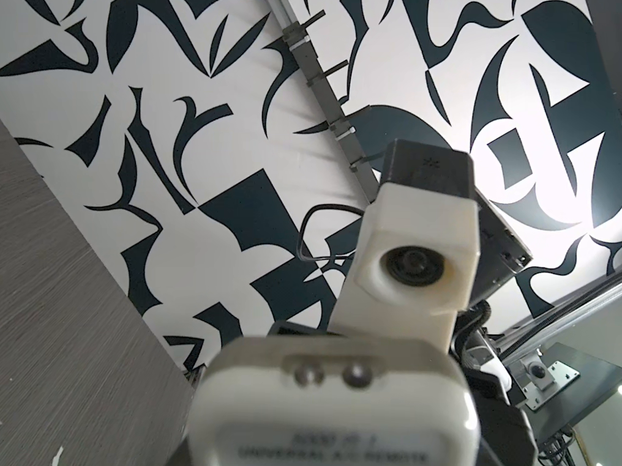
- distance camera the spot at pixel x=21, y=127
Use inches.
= 26.5
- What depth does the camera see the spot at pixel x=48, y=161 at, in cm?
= 69.1
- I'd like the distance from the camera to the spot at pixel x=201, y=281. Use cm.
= 77.2
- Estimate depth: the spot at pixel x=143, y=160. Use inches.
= 27.7
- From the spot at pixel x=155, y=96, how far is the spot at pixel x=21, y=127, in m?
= 0.218
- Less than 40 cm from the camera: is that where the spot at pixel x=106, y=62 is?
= no
